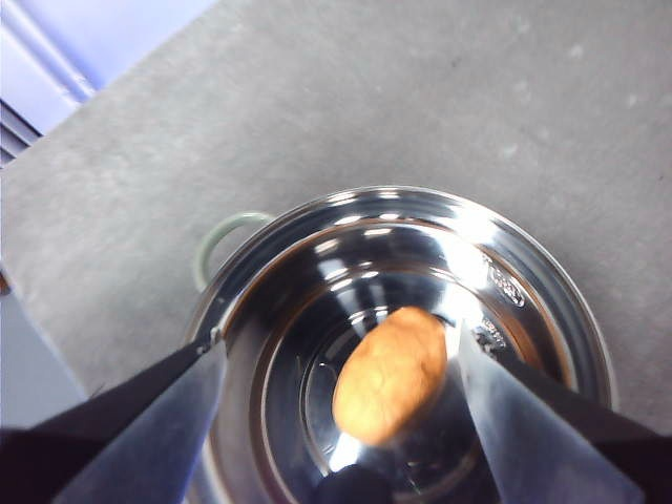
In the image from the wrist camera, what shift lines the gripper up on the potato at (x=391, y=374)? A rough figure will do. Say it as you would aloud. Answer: Right: three centimetres, down: ten centimetres.
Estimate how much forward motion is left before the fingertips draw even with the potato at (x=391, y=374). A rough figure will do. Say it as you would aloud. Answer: Twelve centimetres.
